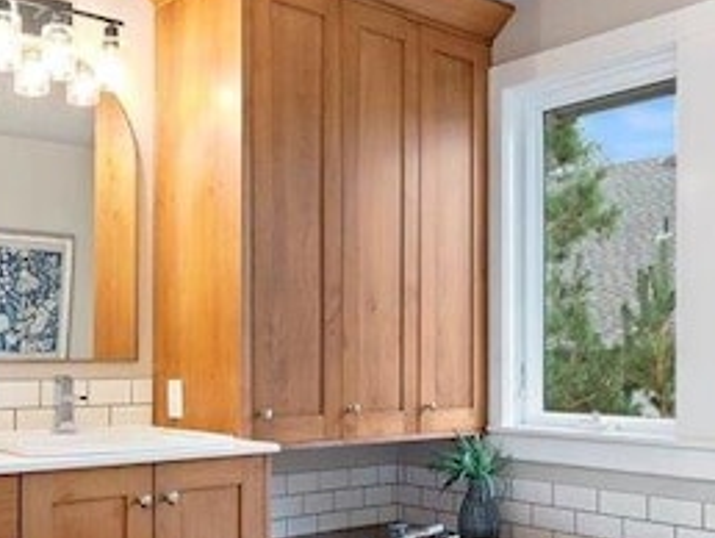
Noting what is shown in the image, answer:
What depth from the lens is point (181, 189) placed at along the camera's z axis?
8.68 ft

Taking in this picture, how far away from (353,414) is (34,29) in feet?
4.96

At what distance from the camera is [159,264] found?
2.70 m

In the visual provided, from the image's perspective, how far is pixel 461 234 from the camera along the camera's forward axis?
315cm

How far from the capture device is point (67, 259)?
249 centimetres

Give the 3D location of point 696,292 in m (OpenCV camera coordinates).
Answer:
(0.96, 0.09, 2.79)

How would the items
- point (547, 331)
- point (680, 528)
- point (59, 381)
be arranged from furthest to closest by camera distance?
point (547, 331) > point (680, 528) > point (59, 381)

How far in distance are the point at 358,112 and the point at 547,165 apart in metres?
0.82

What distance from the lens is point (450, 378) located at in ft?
10.1

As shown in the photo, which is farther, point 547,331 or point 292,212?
point 547,331

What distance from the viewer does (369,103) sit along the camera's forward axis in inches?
113

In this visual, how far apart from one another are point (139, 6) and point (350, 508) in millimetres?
1931

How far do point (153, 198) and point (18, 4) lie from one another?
696 mm

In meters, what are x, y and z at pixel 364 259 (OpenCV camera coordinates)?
(0.00, -0.02, 2.80)

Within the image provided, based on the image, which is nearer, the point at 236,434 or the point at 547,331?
the point at 236,434

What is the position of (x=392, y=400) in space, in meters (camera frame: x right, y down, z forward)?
(0.10, 0.43, 2.85)

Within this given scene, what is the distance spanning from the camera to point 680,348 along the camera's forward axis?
110 inches

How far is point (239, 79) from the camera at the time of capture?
250 cm

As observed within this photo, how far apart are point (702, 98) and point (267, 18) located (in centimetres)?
129

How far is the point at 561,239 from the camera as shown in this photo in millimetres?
3249

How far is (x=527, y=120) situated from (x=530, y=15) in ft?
1.16

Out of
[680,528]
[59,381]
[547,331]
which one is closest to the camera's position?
[59,381]

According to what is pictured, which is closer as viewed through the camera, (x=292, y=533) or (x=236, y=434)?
(x=236, y=434)
